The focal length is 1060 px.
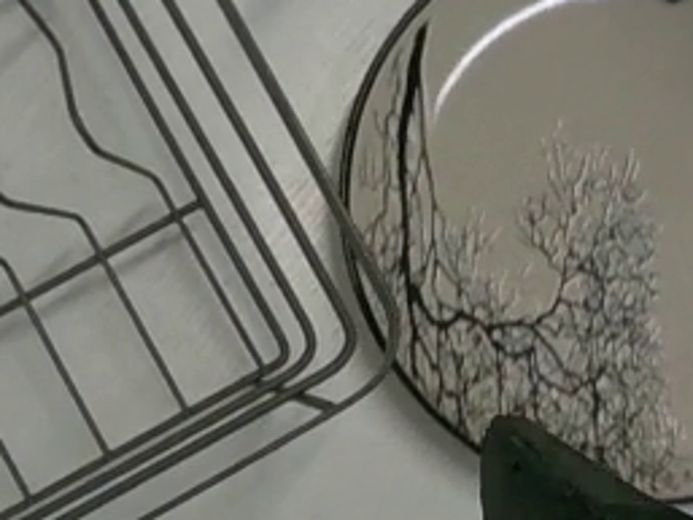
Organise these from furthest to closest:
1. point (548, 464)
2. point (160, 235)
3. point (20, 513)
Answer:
point (160, 235), point (20, 513), point (548, 464)

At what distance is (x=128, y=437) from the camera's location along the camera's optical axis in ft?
1.192

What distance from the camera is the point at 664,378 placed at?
1.300 ft

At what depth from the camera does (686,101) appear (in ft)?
1.362

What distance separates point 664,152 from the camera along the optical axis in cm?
41.1

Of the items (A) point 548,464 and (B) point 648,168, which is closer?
(A) point 548,464

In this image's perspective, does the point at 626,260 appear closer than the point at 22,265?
No

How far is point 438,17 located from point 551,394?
0.147 m

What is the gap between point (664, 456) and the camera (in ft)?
1.283

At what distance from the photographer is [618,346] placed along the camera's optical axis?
39.6cm

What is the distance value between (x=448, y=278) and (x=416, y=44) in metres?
0.089

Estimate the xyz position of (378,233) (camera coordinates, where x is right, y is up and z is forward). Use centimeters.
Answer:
(1.1, 1.0, 39.2)

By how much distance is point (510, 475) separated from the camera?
0.436ft

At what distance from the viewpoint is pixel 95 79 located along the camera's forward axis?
1.272ft

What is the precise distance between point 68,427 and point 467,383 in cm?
14.4

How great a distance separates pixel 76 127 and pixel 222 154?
0.177 ft

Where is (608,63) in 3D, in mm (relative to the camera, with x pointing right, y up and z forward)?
(98, 74, 414)

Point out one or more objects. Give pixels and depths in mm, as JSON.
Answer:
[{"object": "grey plate", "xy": [637, 216], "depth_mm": 405}]
